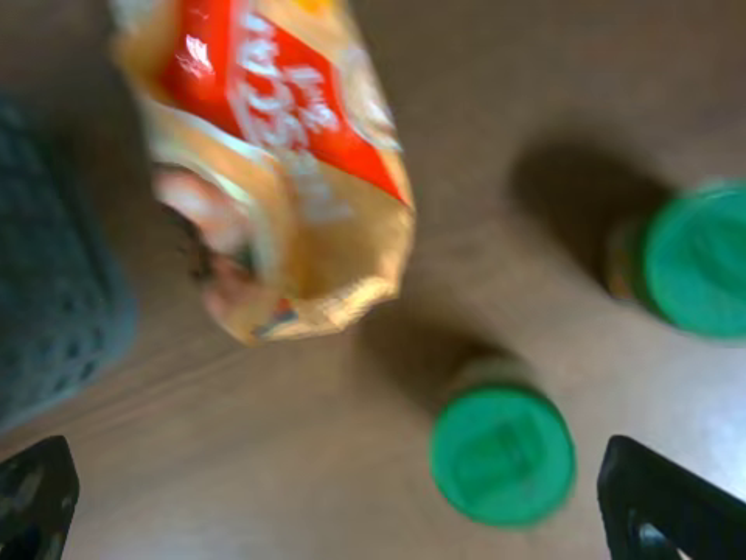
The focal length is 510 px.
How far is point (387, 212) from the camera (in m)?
0.23
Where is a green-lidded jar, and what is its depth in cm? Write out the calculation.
Location: (723, 263)
Edges: (721, 181), (721, 338)
Apparent size = 338 - 181 = 157 px
Actual size ≈ 6.4 cm
Depth = focal length · actual size / apparent size = 510 · 6.4 / 157 = 20.8 cm
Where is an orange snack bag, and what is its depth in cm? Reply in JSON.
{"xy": [249, 69], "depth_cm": 21.5}
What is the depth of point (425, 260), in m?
0.32
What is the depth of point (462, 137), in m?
0.31
